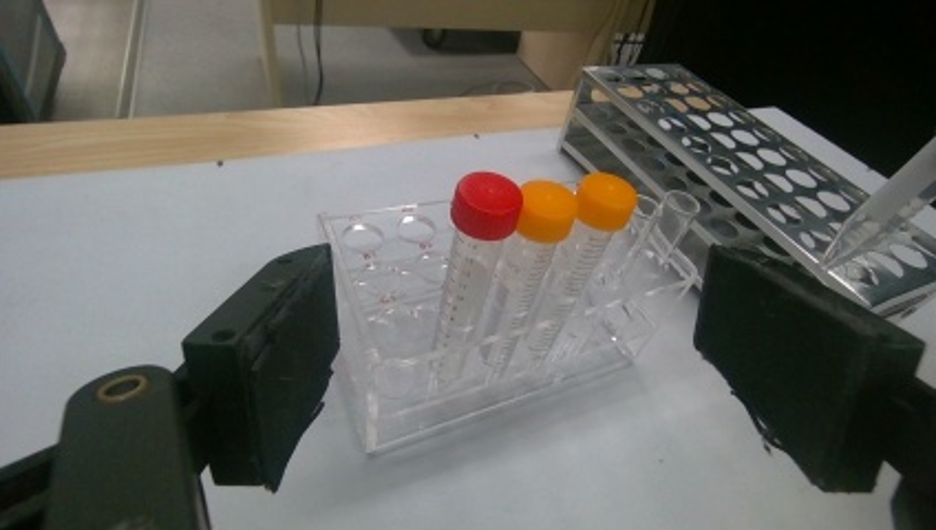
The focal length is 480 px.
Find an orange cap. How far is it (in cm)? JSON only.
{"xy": [548, 215], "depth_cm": 15.0}
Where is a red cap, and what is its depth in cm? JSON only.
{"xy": [488, 197], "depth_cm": 14.1}
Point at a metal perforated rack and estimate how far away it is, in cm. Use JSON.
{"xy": [658, 126], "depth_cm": 31.2}
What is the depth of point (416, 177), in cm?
35.3
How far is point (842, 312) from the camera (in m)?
0.070
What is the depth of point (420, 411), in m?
0.226
